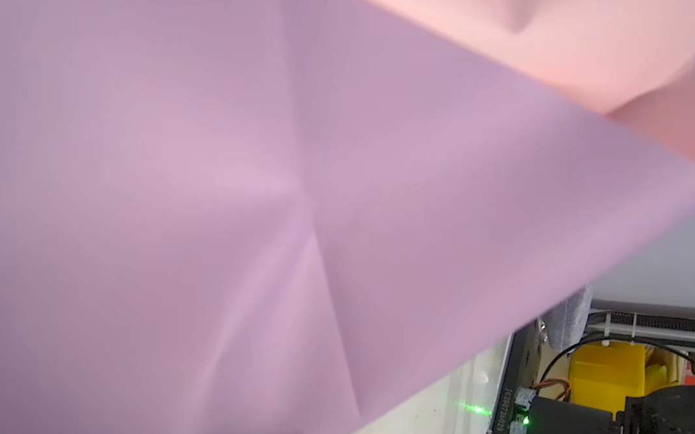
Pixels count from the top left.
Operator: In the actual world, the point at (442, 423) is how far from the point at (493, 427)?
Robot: Around 120 millimetres.
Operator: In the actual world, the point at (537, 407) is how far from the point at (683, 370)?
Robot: Around 441 millimetres.
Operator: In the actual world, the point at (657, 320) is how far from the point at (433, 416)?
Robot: Around 571 millimetres.
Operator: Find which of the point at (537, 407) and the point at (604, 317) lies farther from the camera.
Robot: The point at (604, 317) is farther.
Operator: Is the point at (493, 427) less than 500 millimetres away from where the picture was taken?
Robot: Yep
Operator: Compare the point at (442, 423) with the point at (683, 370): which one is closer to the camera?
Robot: The point at (442, 423) sits closer.
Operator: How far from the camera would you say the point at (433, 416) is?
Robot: The camera is 217 millimetres from the point at (433, 416).
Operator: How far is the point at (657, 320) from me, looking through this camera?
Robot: Close to 653 millimetres.
